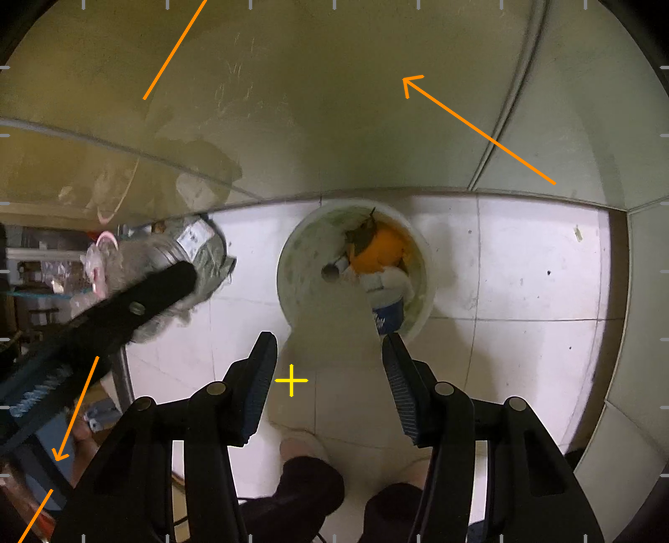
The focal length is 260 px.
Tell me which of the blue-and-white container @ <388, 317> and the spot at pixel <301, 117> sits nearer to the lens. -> the spot at pixel <301, 117>
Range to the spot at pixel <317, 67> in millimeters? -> roughly 109 mm
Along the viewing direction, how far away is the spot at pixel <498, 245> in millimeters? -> roughly 366 mm
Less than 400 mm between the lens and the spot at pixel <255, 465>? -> no
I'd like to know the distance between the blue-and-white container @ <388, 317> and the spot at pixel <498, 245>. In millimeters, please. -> roughly 245 mm
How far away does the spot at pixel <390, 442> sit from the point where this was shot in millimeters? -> roughly 448 mm
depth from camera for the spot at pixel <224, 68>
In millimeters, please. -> roughly 101 mm
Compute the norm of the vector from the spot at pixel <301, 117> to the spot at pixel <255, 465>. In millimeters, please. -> roughly 817 mm
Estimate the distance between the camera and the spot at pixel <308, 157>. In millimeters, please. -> roughly 254 mm
